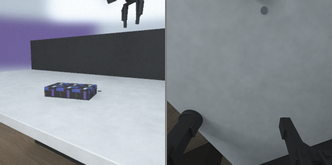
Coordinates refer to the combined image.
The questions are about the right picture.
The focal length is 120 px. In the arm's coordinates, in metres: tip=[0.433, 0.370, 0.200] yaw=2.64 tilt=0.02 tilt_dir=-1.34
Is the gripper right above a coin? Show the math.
Coin: at (264, 10)
Spot straight below the gripper: (249, 56)
Gap right in the picture ≈ 0.039 m
Gap up in the picture ≈ 0.126 m
Picture right, in the arm's axes = (cos(yaw), sin(yaw)) = (cos(2.64), sin(2.64)) = (-0.877, 0.481)
Picture up, in the arm's axes = (-sin(yaw), cos(yaw)) = (-0.481, -0.877)
Move = gap right · picture right + gap up · picture up = 0.039 · (-0.877, 0.481) + 0.126 · (-0.481, -0.877) = (-0.095, -0.092) m
Goal = tip + move = (0.433, 0.370) + (-0.095, -0.092) = (0.338, 0.278) m
Length of the move = √((-0.095)² + (-0.092)²) = 0.132 m
Lined up (within 0.02 m)? 0.132 ≥ 0.02, so no
